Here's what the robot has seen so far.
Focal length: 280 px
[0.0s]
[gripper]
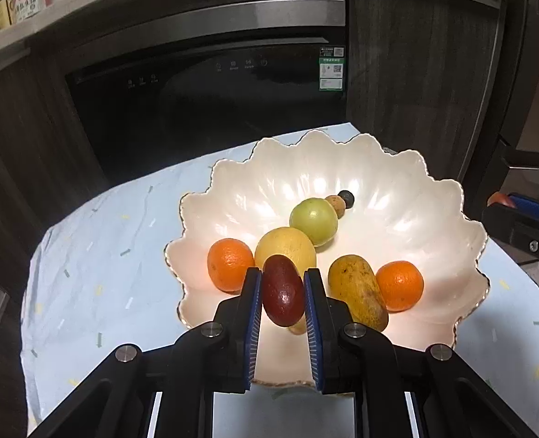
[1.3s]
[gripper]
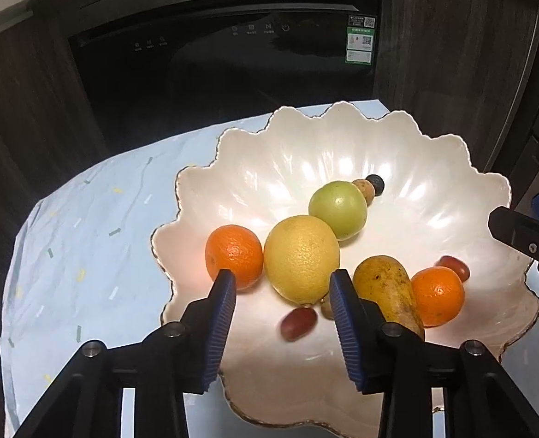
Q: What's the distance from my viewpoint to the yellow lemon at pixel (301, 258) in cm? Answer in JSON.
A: {"result_cm": 17.5}
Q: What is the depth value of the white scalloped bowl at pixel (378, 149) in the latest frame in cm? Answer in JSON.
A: {"result_cm": 26.4}
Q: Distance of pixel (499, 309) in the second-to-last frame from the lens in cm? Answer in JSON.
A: {"result_cm": 20.3}
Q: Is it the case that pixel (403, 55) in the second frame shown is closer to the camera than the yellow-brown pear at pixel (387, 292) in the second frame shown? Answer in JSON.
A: {"result": false}
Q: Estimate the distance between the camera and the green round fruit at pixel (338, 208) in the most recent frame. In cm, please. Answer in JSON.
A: {"result_cm": 20.6}
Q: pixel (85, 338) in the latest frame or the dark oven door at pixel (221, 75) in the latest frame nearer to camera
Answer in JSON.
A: {"result": "pixel (85, 338) in the latest frame"}
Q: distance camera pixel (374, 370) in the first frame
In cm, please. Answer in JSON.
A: {"result_cm": 6.1}
